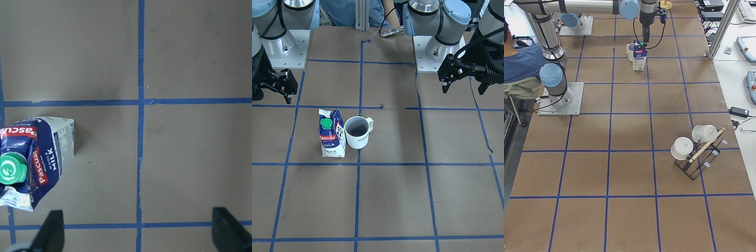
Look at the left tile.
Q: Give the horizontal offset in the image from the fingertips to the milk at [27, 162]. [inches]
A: 4.2 to the left
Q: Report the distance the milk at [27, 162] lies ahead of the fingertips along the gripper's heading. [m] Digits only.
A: 0.097
